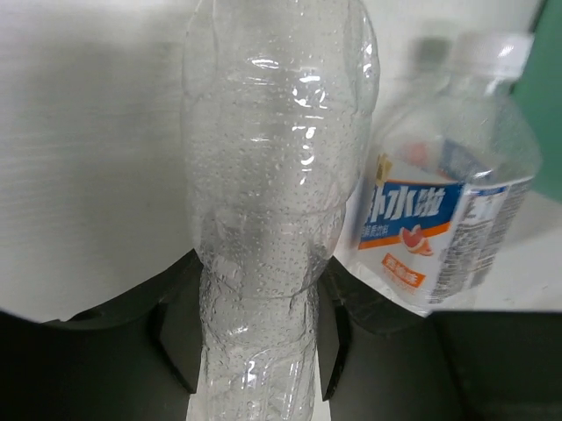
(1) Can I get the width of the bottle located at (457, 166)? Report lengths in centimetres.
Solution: about 7.3cm
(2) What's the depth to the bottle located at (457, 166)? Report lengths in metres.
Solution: about 0.146m
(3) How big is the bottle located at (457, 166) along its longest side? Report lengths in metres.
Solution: about 0.127m
